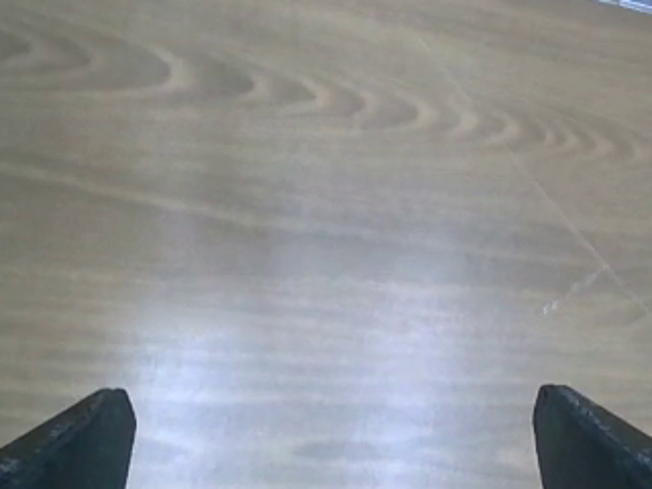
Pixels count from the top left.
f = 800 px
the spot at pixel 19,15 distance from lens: 33.1 centimetres
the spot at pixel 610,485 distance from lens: 10.6 centimetres
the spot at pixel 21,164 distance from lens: 33.4 centimetres
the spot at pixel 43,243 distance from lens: 33.8 centimetres
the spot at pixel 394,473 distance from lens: 38.4 centimetres
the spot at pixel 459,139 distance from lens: 38.1 centimetres
